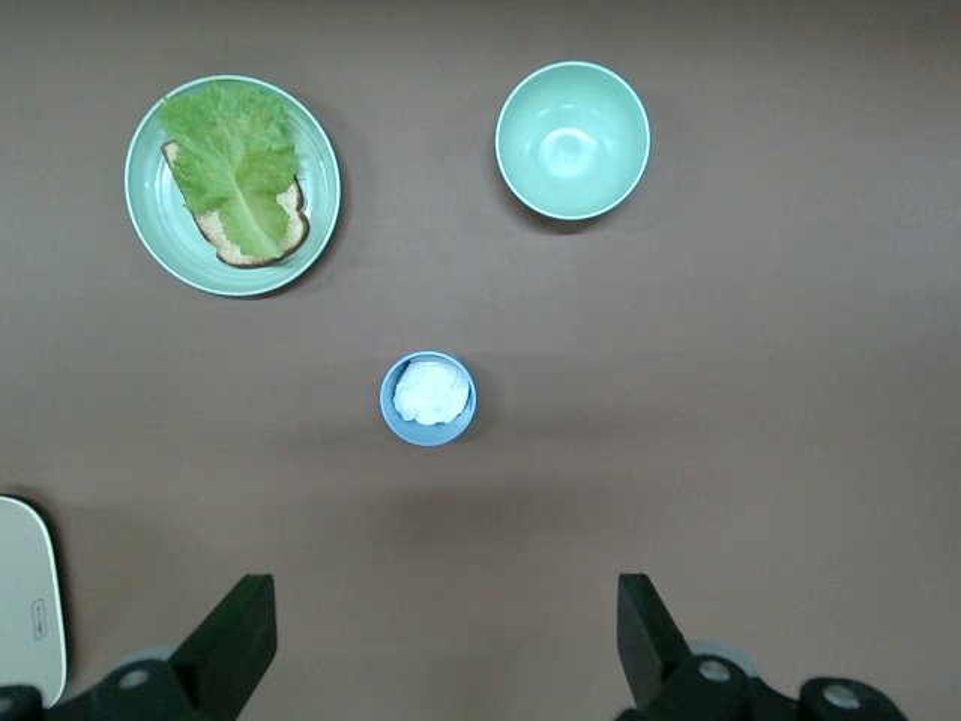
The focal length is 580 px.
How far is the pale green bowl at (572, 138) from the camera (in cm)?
49.2
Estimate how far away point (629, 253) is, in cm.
56.4
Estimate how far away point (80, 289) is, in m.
0.563
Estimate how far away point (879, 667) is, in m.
0.614
